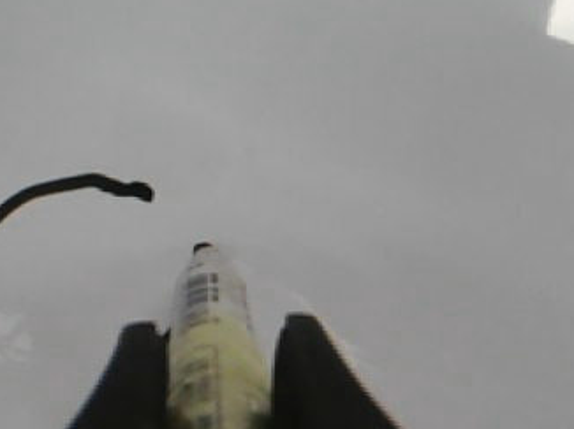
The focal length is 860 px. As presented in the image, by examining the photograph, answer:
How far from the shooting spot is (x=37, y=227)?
20.7cm

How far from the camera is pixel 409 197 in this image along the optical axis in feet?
0.612

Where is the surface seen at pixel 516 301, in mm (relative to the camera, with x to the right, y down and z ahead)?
(46, 17, 179)

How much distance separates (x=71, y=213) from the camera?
0.205 meters

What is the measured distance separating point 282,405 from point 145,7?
0.133 m

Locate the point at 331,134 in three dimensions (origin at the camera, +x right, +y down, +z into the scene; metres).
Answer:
(0.010, -0.018, 0.192)

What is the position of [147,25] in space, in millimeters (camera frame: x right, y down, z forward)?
(-34, -46, 206)

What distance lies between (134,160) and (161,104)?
0.015m

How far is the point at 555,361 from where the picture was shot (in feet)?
0.578

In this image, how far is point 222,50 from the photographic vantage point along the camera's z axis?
0.201m

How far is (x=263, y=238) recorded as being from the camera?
19.3 cm

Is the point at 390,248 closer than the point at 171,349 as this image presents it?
No

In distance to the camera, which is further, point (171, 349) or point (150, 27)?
point (150, 27)

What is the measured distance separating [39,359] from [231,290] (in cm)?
5.1

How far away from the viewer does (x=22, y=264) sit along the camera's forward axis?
8.14 inches

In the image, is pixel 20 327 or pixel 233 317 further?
pixel 20 327

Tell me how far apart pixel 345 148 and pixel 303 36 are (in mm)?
28

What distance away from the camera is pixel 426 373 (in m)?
0.182

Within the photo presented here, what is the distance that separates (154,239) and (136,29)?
5.2cm

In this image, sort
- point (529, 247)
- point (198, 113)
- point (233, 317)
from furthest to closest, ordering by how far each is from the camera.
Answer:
point (198, 113) → point (529, 247) → point (233, 317)

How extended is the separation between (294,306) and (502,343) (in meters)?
0.043

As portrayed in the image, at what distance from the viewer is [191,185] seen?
19.9 centimetres

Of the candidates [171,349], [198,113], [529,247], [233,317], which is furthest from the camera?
[198,113]
